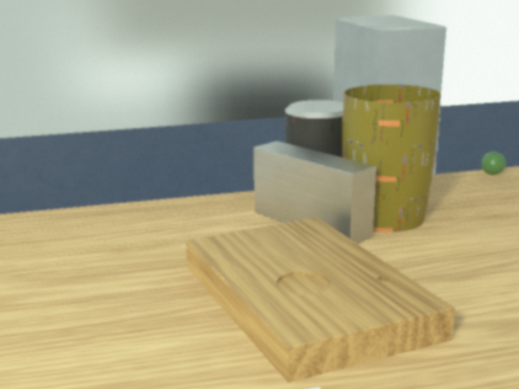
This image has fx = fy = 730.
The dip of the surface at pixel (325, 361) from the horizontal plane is 90 degrees.
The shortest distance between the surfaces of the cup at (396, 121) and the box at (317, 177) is 7 millimeters.
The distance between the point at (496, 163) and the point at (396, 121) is 261 millimeters.
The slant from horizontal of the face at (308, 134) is 90 degrees.
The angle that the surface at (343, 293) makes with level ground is 0 degrees.
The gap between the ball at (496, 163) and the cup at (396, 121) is 158 millimeters.
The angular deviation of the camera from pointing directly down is 71 degrees.
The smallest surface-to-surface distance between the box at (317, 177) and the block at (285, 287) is 14 millimeters.
